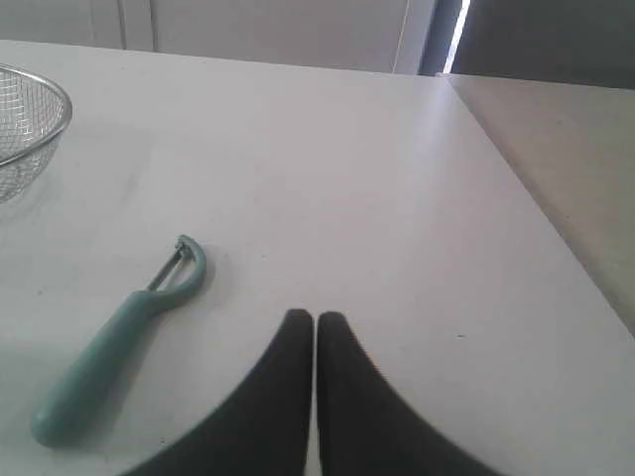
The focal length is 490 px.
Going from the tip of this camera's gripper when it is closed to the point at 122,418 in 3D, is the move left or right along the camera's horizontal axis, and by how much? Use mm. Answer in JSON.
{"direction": "left", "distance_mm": 104}

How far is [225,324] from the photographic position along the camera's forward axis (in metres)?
0.318

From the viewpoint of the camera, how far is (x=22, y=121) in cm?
46.0

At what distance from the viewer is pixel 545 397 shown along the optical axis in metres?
0.293

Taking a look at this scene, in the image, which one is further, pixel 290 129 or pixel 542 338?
pixel 290 129

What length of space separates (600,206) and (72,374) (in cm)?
46.3

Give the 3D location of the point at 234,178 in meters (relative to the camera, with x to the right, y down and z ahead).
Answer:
(-0.077, -0.036, 0.461)

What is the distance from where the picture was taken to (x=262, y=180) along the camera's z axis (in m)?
0.460

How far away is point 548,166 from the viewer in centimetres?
53.2

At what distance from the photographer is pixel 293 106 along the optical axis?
60.0cm

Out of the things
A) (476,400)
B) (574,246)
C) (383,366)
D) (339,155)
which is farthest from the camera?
(339,155)

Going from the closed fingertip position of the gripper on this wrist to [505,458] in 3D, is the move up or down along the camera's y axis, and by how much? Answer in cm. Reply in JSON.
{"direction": "down", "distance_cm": 9.3}

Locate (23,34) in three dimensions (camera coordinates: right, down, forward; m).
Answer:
(-0.482, -0.300, 0.811)

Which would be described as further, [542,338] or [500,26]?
[500,26]

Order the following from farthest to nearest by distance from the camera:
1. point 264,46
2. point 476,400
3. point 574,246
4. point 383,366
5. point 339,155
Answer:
point 264,46
point 339,155
point 574,246
point 476,400
point 383,366

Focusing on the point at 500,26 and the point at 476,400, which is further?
the point at 500,26

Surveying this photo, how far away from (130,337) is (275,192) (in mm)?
195

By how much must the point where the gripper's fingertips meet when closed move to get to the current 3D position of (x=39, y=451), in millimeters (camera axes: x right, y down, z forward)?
(-139, 83, 124)

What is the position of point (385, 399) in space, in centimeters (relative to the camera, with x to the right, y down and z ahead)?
(1.1, 2.8, 7.5)

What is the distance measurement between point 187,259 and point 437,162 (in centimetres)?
28.3

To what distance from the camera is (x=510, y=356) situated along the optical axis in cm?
31.5

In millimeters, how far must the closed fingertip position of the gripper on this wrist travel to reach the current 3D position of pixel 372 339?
206

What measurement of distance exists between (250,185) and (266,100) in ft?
0.636

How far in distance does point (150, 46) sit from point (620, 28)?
0.812 m

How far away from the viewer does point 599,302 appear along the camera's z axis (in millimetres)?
362

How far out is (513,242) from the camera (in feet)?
1.352

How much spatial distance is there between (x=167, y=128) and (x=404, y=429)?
507mm
